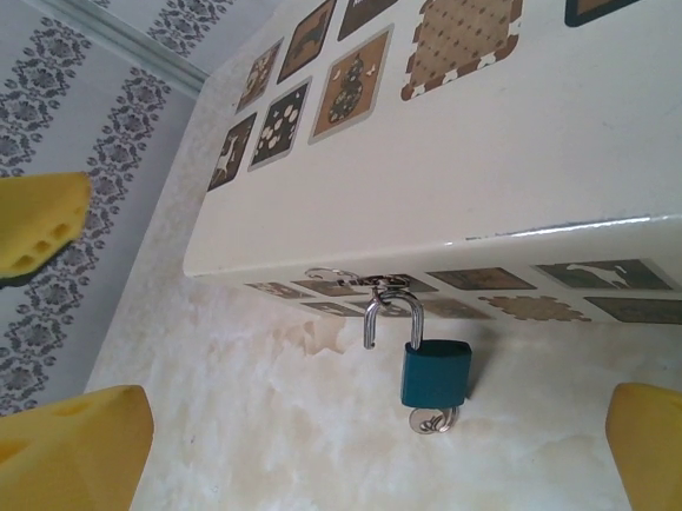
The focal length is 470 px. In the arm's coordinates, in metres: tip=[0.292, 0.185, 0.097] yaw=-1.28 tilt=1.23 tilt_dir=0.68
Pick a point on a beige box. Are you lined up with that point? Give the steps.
Beige box: at (495, 170)
Where the gripper would land if lowered vertically: (584, 455)
Offset right in the picture: about 0.033 m, ignoring height (the point only appears left of the landing spot because of the viewpoint)
Offset up in the picture: about 0.044 m
Picture right, in the arm's axes = (cos(yaw), sin(yaw)) = (cos(-1.28), sin(-1.28)) = (0.287, -0.958)
Picture up, in the arm's axes = (-sin(yaw), cos(yaw)) = (0.958, 0.287)
Move = offset right * picture right + offset up * picture up = 0.033 * (0.287, -0.958) + 0.044 * (0.958, 0.287) = (0.052, -0.019) m
Target = tip + move = (0.292, 0.185) + (0.052, -0.019) = (0.344, 0.166) m
Length of the move = sqrt(0.052^2 + (-0.019)^2) = 0.055 m
Lined up (within 0.02 m)? 0.055 >= 0.02, so no
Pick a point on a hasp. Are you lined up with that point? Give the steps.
Hasp: at (379, 290)
Where the gripper would land if lowered vertically: (584, 455)
Offset right in the picture: about -0.030 m
Offset up in the picture: about 0.049 m
Picture right, in the arm's axes = (cos(yaw), sin(yaw)) = (cos(-1.28), sin(-1.28)) = (0.287, -0.958)
Picture up, in the arm's axes = (-sin(yaw), cos(yaw)) = (0.958, 0.287)
Move = offset right * picture right + offset up * picture up = -0.030 * (0.287, -0.958) + 0.049 * (0.958, 0.287) = (0.038, 0.043) m
Target = tip + move = (0.292, 0.185) + (0.038, 0.043) = (0.330, 0.228) m
Length of the move = sqrt(0.038^2 + 0.043^2) = 0.057 m
Lined up (within 0.02 m)? 0.057 >= 0.02, so no
